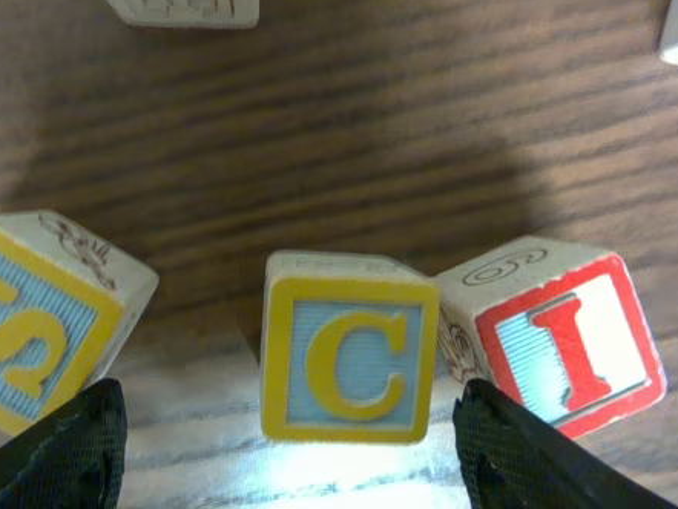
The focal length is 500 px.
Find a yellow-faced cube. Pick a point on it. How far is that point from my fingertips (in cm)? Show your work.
Where the fingertips would meet: at (281, 410), depth ≈ 9.5 cm
Yellow-faced cube: at (350, 304), depth ≈ 8.4 cm
Forward = object depth − fingertip depth = 8.4 − 9.5 = -1.1 cm
Right of the fingertips ≈ 1.2 cm
Down from the fingertips ≈ -2.2 cm
Distance = √(forward² + right² + down²) = √((-1.1)² + 1.2² + (-2.2)²) = 2.7 cm
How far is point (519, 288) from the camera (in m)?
0.089
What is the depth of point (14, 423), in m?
0.084
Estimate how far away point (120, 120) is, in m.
0.109
